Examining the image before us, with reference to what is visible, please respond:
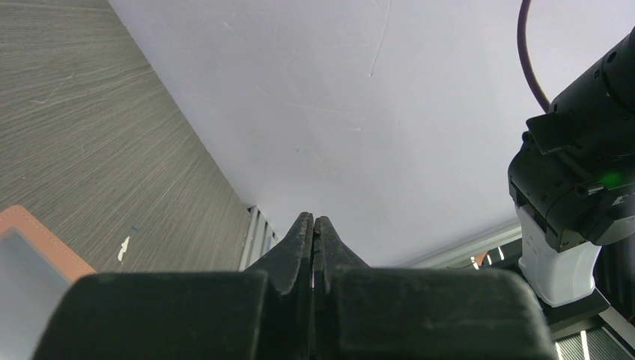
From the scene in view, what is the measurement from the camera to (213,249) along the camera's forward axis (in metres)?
0.44

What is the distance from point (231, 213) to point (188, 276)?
51.5cm

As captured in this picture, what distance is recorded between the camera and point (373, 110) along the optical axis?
0.57 metres

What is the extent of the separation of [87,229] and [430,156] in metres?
0.55

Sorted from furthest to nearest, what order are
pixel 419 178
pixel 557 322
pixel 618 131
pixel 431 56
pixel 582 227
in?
pixel 419 178, pixel 431 56, pixel 557 322, pixel 582 227, pixel 618 131

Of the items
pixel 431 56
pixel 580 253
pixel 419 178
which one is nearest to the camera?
pixel 580 253

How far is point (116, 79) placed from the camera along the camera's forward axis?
39.1cm

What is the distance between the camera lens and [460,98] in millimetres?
572

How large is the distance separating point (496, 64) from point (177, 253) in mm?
576

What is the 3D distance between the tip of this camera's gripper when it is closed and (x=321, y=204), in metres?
0.50

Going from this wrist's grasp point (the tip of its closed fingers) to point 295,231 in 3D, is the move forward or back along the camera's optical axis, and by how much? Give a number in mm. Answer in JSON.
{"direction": "back", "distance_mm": 33}

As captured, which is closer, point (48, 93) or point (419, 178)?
point (48, 93)

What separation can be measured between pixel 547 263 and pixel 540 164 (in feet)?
0.42

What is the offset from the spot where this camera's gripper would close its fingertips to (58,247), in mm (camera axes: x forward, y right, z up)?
(66, -172, -26)

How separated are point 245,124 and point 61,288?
38.7cm

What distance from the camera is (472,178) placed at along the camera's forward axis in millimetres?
644

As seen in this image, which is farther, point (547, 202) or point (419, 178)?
point (419, 178)

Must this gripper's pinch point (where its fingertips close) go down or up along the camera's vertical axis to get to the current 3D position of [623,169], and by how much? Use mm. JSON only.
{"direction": "up", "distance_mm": 26}

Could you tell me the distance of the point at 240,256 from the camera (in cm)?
50.0

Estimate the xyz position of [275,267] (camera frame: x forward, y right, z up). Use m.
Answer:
(0.083, -0.011, -0.022)

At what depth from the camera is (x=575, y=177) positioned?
21.6 cm

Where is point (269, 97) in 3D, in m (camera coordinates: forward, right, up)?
(0.550, -0.082, 0.143)

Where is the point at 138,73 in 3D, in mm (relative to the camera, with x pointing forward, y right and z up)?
(445, -248, 151)

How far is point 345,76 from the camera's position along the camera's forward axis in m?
0.54

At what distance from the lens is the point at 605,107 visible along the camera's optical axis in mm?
181

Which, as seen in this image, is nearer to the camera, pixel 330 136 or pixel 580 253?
pixel 580 253

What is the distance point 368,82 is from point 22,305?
1.662 ft
